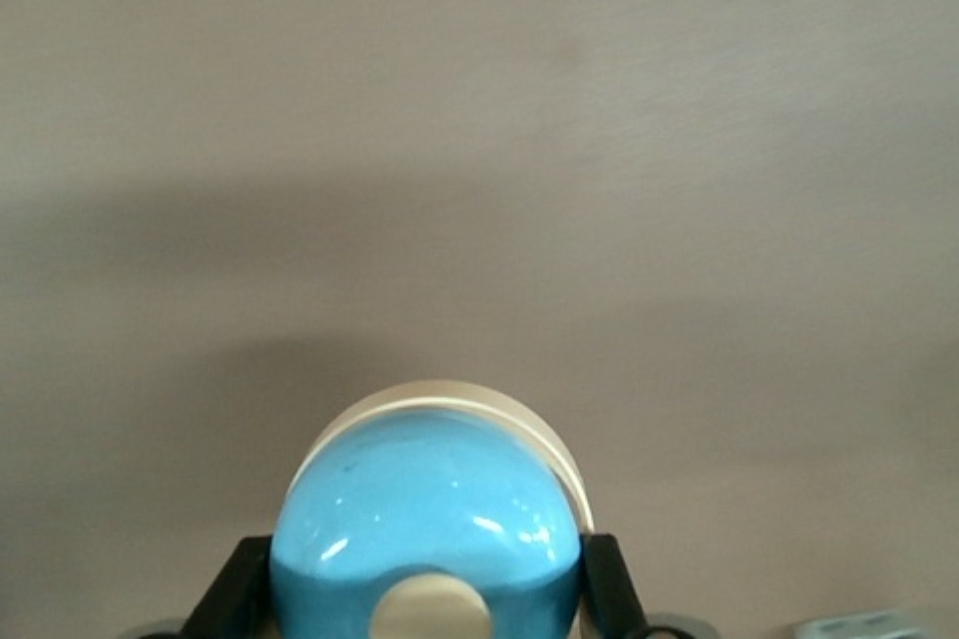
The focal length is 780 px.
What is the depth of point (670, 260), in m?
0.265
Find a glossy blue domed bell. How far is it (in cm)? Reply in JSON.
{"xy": [428, 594], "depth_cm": 12.4}
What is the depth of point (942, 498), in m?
0.283
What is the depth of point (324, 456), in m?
0.143
